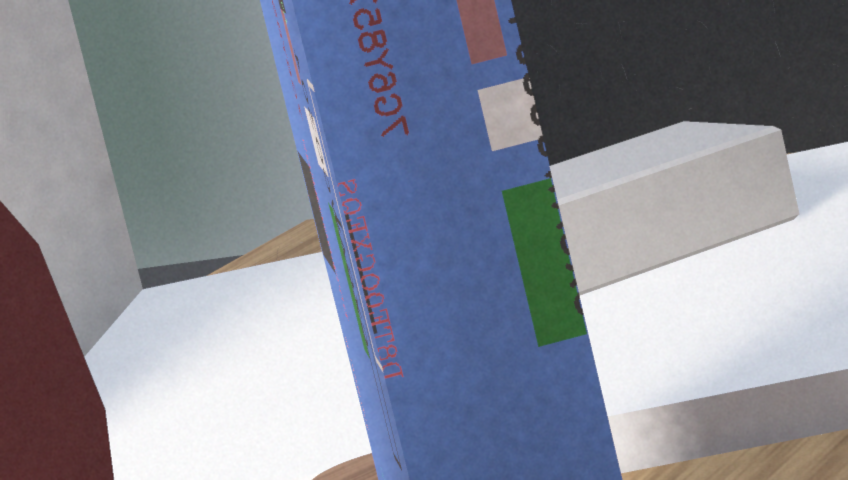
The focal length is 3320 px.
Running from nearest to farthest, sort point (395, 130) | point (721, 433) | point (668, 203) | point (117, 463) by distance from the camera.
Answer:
point (395, 130), point (721, 433), point (117, 463), point (668, 203)

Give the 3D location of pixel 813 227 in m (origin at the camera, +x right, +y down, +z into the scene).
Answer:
(0.112, -0.004, 0.958)

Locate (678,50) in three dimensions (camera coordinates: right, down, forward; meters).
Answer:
(0.102, -0.076, 1.338)

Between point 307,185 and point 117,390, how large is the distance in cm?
28.4

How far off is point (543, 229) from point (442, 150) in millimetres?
24

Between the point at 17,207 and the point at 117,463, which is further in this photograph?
the point at 17,207

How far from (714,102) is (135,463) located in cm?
51.6

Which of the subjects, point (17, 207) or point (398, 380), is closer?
point (398, 380)

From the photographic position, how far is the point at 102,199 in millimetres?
1084

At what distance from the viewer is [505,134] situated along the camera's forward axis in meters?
0.610

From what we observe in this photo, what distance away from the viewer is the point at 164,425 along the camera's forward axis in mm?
907

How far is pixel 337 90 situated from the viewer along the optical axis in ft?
1.984

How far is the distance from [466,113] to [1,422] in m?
0.212

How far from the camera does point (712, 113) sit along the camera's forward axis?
1339 millimetres

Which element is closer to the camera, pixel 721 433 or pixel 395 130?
pixel 395 130

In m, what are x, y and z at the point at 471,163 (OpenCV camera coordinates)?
(0.009, -0.014, 0.610)

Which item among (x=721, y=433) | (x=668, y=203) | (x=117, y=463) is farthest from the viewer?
(x=668, y=203)

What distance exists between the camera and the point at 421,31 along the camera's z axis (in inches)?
23.83

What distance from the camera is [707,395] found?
2.629ft

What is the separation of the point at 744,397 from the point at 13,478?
40.8 centimetres

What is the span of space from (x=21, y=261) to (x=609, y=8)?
37.04 inches

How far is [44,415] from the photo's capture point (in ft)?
1.375

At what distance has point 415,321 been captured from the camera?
0.614 metres
